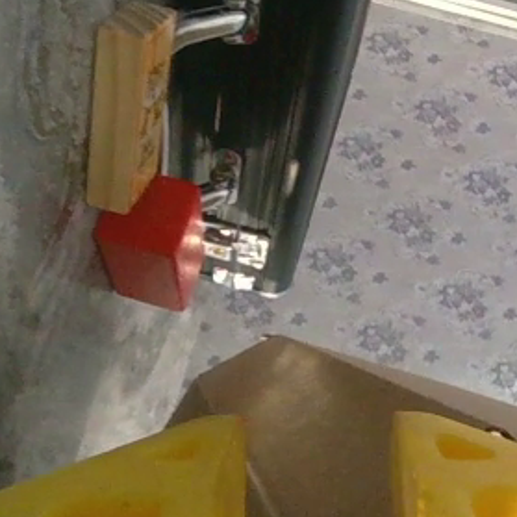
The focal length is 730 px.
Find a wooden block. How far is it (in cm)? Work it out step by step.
Pixel: (132, 62)
Edges: (114, 210), (140, 2)
Apparent size = sqrt((140 - 114)^2 + (210 - 2)^2) = 210 px
True size ≈ 6.5 cm
Depth = focal length * true size / apparent size = 730 * 6.5 / 210 = 22.6 cm
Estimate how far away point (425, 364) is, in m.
0.67
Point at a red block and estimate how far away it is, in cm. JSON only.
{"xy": [152, 243], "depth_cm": 25.0}
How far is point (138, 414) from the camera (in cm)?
42.4
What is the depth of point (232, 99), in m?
0.29
